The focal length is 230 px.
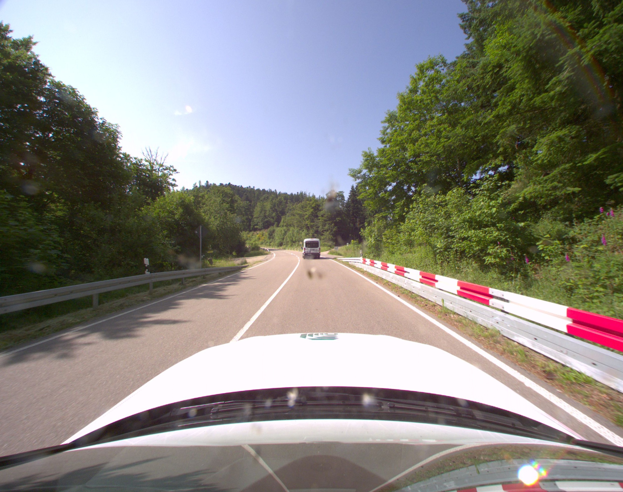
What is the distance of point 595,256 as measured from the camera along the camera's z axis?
14.4 ft

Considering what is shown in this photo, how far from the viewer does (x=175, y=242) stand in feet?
76.2

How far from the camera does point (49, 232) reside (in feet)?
22.5

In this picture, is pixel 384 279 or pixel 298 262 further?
pixel 298 262

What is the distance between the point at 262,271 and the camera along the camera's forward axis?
601 inches

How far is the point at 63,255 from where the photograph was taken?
704cm

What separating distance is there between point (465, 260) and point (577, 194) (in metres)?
3.51

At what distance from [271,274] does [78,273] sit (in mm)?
8411

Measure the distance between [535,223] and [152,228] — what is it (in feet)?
55.5

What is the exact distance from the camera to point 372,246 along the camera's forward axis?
62.1 ft

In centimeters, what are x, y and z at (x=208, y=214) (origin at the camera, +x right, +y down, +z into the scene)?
(-2583, -722, 5623)

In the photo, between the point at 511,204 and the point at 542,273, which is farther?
the point at 511,204

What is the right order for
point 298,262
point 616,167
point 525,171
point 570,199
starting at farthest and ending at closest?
point 298,262, point 525,171, point 570,199, point 616,167

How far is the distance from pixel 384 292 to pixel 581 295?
4190 millimetres

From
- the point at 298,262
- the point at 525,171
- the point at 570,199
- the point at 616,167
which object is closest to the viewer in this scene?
the point at 616,167

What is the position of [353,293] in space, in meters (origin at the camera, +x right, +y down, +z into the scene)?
(1.21, 1.53, 7.41)

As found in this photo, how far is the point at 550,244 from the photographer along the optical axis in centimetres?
648

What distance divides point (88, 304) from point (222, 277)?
5.55m

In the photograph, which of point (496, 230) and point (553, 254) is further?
point (496, 230)

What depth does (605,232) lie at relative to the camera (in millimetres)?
5520

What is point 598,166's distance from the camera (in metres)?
6.63

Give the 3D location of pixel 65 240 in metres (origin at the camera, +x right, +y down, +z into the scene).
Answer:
(-7.86, -0.13, 7.33)

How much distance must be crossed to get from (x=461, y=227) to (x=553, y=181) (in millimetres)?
2894
